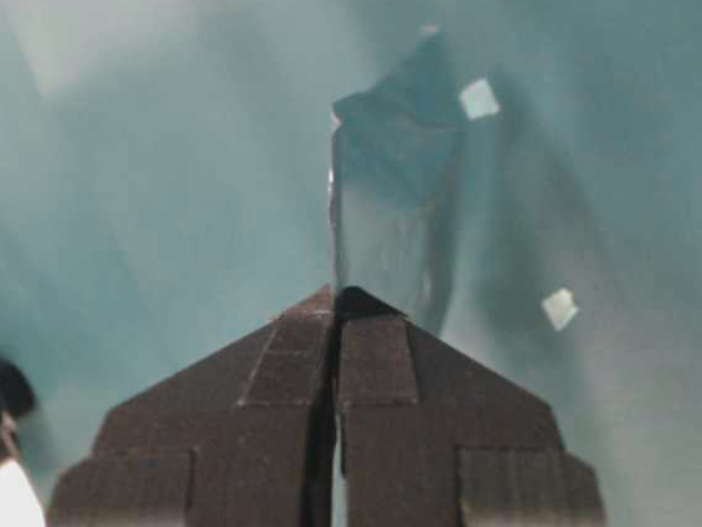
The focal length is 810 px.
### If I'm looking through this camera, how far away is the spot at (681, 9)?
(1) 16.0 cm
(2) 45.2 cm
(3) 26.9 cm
(3)

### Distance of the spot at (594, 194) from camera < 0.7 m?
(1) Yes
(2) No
(1)

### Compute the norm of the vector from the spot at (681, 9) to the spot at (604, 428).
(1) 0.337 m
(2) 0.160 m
(2)

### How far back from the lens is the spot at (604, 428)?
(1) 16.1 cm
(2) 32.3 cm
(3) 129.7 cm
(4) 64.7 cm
(2)

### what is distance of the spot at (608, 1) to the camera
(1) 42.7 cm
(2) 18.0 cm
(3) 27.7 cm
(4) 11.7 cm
(3)

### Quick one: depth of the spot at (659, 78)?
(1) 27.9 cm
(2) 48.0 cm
(1)

